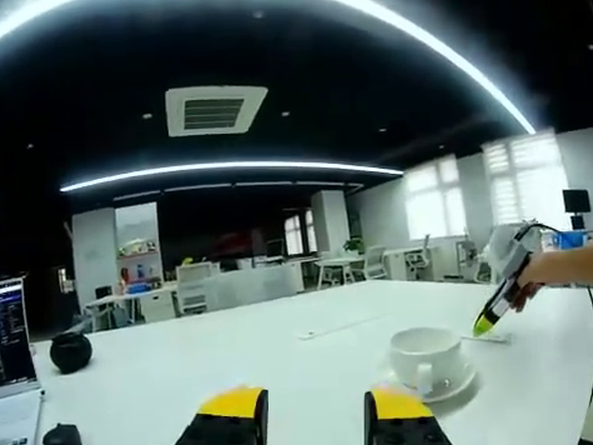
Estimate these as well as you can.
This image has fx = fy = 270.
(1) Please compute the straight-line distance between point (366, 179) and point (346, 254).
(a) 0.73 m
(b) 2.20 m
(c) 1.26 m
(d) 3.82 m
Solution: (b) 2.20 m
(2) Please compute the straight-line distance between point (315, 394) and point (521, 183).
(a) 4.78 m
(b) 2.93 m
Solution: (a) 4.78 m
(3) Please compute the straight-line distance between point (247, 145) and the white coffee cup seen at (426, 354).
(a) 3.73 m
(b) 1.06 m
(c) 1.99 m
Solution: (a) 3.73 m
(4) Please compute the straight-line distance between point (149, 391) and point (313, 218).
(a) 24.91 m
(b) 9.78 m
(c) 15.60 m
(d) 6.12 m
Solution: (d) 6.12 m
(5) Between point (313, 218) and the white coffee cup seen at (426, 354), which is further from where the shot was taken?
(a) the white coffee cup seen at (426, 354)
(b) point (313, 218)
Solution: (b) point (313, 218)
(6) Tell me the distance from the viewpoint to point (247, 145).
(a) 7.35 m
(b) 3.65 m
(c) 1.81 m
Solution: (b) 3.65 m
